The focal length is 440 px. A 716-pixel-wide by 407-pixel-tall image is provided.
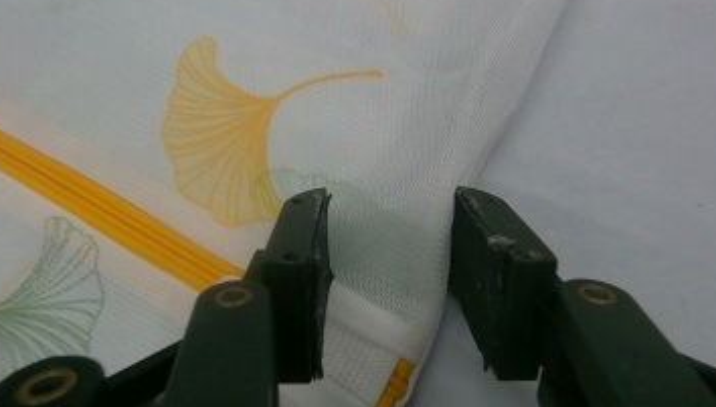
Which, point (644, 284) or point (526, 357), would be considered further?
point (644, 284)

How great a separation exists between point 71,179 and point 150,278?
0.042m

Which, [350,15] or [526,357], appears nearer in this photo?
[526,357]

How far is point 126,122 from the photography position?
13.5cm

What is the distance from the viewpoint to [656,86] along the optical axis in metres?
0.116

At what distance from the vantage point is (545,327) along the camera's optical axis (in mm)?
72

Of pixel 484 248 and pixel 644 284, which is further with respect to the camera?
pixel 644 284

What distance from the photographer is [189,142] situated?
130 millimetres

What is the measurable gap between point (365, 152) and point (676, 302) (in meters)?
0.083

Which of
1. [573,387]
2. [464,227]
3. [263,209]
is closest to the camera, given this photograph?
[573,387]

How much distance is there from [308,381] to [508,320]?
3.5cm

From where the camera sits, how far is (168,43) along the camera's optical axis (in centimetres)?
14.2

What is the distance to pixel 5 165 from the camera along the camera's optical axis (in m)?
0.137

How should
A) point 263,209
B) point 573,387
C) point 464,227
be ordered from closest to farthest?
1. point 573,387
2. point 464,227
3. point 263,209

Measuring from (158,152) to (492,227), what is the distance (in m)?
0.099

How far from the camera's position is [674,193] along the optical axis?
0.351 ft

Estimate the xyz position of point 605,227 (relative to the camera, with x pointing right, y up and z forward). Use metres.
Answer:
(0.061, -0.006, 0.107)

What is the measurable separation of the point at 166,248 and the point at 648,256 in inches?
4.88

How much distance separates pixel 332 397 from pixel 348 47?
97 mm

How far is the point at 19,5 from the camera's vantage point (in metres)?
0.155

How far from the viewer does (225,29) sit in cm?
14.0

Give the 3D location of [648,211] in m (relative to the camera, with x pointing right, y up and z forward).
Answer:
(0.072, -0.002, 0.107)

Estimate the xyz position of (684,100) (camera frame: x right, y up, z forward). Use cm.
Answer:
(8.6, 2.7, 11.3)
